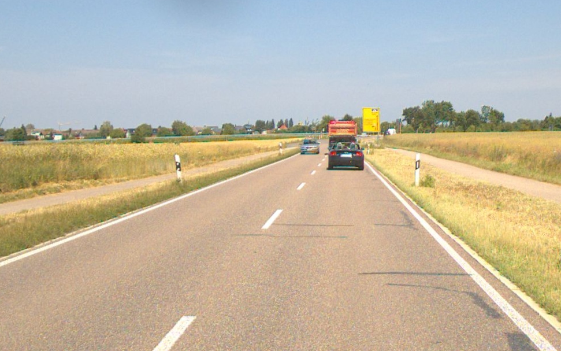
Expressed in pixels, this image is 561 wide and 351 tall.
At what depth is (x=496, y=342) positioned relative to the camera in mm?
7034

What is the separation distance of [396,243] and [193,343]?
7198 mm

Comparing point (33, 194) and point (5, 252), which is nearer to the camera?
point (5, 252)

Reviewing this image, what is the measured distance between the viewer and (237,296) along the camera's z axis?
29.9 ft

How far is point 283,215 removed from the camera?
60.7 ft

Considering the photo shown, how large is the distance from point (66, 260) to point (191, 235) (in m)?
3.11

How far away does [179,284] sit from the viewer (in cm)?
1004

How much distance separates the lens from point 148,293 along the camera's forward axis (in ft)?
30.6

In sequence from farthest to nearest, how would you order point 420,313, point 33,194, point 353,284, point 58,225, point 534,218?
point 33,194, point 534,218, point 58,225, point 353,284, point 420,313

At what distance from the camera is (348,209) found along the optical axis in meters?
20.0

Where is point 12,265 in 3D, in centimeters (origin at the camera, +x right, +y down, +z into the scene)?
(-316, 102, 1149)

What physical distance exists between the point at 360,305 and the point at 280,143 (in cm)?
7019

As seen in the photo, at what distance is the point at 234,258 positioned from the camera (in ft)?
39.1

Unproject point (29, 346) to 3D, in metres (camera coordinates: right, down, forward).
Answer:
(-1.84, 1.19, 7.13)

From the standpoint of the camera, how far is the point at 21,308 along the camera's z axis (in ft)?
28.3

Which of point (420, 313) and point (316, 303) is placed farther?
point (316, 303)

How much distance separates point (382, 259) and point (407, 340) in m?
4.89

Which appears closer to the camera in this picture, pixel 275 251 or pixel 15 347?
pixel 15 347

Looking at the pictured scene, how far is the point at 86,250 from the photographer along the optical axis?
13.1m

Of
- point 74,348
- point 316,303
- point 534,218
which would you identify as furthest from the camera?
point 534,218

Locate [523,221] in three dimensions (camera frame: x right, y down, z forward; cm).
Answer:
(446, 82, 1685)

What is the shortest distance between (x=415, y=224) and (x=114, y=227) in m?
5.31

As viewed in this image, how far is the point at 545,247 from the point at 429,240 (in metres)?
1.99
